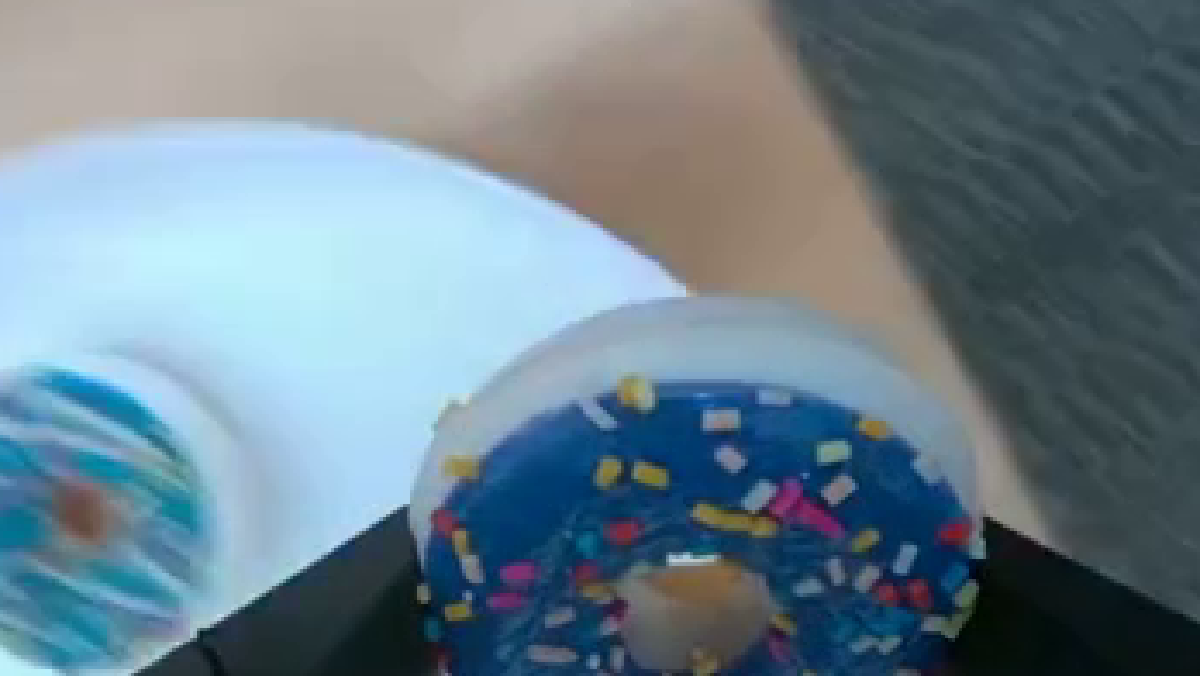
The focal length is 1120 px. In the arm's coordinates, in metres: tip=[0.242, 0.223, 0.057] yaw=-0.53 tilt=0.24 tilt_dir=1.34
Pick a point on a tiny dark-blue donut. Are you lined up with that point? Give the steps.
Tiny dark-blue donut: at (701, 588)
Spot straight below the gripper: (687, 558)
Offset right in the image ≈ 0.002 m
Offset up in the image ≈ 0.003 m
Image right, in the arm's axes = (cos(yaw), sin(yaw)) = (cos(-0.53), sin(-0.53)) = (0.863, -0.506)
Image up, in the arm's axes = (-sin(yaw), cos(yaw)) = (0.506, 0.863)
Move = offset right × image right + offset up × image up = 0.002 × (0.863, -0.506) + 0.003 × (0.506, 0.863) = (0.003, 0.002) m
New position = tip + move = (0.242, 0.223) + (0.003, 0.002) = (0.245, 0.225) m
Length of the move = √(0.003² + 0.002²) = 0.004 m
Lined up (within 0.02 m)? 0.004 < 0.02, so yes
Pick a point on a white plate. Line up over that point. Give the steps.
White plate: at (301, 281)
Spot straight below the gripper: (687, 558)
Offset right in the image ≈ -0.051 m
Offset up in the image ≈ 0.026 m
Image right, in the arm's axes = (cos(yaw), sin(yaw)) = (cos(-0.53), sin(-0.53)) = (0.863, -0.506)
Image up, in the arm's axes = (-sin(yaw), cos(yaw)) = (0.506, 0.863)
Move = offset right × image right + offset up × image up = -0.051 × (0.863, -0.506) + 0.026 × (0.506, 0.863) = (-0.031, 0.048) m
New position = tip + move = (0.242, 0.223) + (-0.031, 0.048) = (0.211, 0.271) m
Length of the move = √((-0.031)² + 0.048²) = 0.057 m
Lined up already (within 0.02 m)? 0.057 ≥ 0.02, so no
